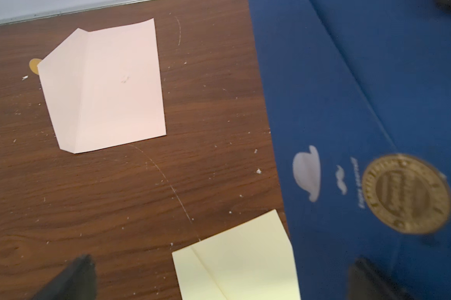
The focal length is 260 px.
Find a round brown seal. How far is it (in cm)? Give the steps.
Position in the image: (405, 176)
Edge pixels: (388, 226), (425, 161)
Size in the image = sqrt((425 - 388)^2 + (226 - 161)^2) = 75 px
Real size ≈ 2.3 cm
Distance = focal length * real size / size in the image = 260 * 2.3 / 75 = 8.0 cm
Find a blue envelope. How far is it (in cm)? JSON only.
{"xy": [389, 76], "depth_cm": 7.6}
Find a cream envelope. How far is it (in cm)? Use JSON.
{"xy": [237, 279], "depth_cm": 23.7}
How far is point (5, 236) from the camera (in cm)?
26.4
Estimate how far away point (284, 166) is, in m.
0.112
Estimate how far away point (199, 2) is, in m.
0.473
